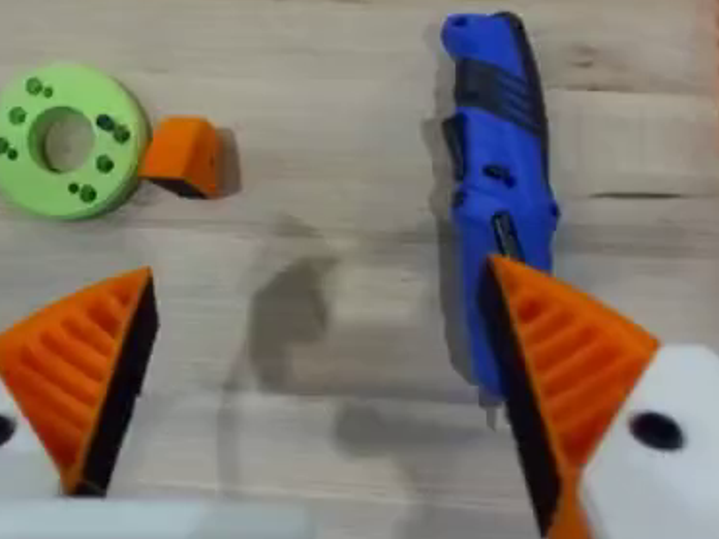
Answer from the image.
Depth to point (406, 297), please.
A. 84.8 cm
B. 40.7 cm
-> B
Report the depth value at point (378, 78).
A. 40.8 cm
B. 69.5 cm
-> A
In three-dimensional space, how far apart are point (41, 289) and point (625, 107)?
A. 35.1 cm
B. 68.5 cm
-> A
